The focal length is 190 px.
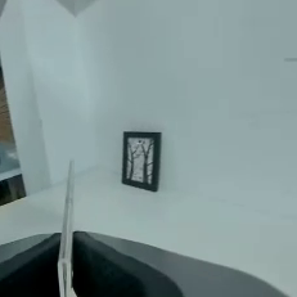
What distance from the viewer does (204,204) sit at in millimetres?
460

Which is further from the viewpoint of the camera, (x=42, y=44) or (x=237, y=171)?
(x=42, y=44)

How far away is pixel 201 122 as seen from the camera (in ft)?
1.47

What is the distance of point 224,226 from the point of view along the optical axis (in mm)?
383

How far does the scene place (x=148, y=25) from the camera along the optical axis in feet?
1.45

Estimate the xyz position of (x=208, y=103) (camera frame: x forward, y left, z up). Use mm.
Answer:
(426, -130, 92)

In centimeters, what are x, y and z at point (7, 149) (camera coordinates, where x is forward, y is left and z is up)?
(114.9, 100.2, -2.1)

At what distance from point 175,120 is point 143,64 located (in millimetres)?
163

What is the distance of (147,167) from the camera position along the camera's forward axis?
1.753ft

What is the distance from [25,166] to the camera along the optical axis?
0.75 m

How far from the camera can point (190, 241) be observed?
0.35 metres

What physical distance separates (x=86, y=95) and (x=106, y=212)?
0.41 metres

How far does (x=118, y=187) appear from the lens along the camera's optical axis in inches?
22.07

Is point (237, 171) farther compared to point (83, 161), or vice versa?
point (83, 161)

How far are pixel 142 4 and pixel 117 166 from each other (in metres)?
0.48

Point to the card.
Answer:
[67, 223]

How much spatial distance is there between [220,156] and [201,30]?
26.2 centimetres
